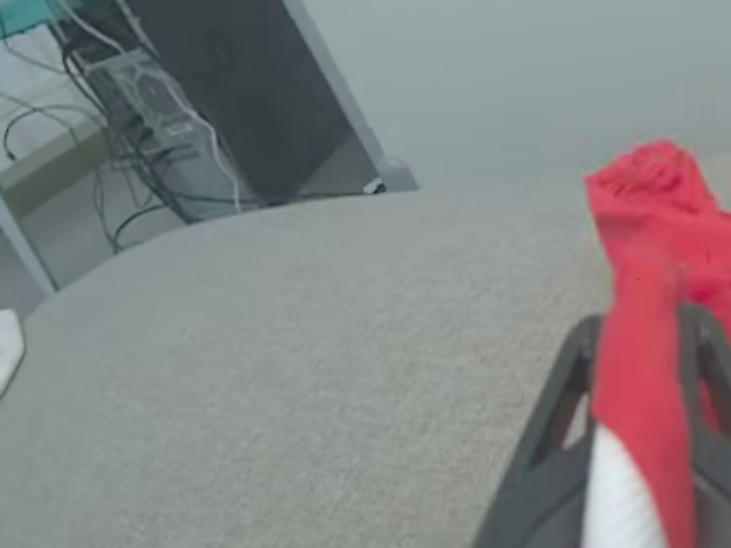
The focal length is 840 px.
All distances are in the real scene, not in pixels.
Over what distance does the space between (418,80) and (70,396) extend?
490mm

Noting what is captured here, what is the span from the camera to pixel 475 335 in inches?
12.38

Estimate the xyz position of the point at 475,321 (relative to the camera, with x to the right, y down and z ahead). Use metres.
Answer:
(0.041, 0.018, 0.323)

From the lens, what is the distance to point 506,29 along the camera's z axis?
0.732 meters

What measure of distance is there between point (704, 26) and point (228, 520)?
0.511m

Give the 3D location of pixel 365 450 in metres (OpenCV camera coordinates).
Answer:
(0.001, 0.058, 0.289)

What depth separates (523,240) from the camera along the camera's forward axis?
0.369 metres

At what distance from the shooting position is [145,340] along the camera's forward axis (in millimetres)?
471

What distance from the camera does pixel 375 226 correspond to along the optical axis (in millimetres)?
470

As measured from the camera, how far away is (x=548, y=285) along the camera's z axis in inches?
12.65

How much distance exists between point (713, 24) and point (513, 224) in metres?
0.339

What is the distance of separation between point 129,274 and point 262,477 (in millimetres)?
306

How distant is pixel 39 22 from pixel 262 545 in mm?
1183

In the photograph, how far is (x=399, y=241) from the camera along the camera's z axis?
43.1 centimetres

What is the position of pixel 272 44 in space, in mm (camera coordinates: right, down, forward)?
(-158, -413, 1619)

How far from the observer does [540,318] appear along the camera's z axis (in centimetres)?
30.4

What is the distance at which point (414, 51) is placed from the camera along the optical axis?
81.4cm
